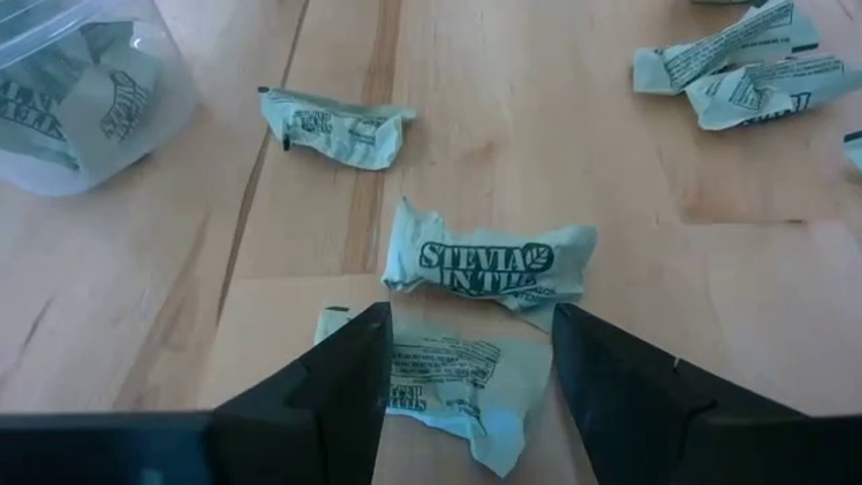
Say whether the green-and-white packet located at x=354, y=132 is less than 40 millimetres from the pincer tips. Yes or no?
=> no
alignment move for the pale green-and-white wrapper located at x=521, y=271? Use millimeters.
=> right 11 millimetres, up 13 millimetres
